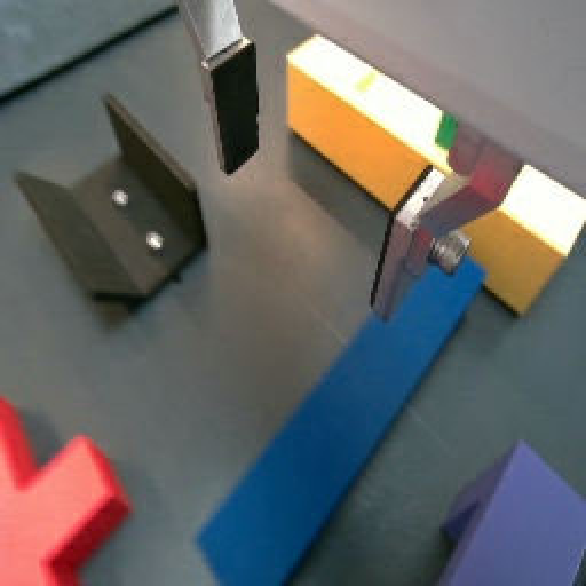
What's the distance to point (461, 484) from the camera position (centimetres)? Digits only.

20.1

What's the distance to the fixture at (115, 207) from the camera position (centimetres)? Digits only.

29.2

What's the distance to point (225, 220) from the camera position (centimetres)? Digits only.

29.2

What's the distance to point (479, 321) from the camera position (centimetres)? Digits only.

24.8

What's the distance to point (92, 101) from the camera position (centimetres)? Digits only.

36.6

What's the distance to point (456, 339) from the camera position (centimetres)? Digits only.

24.2

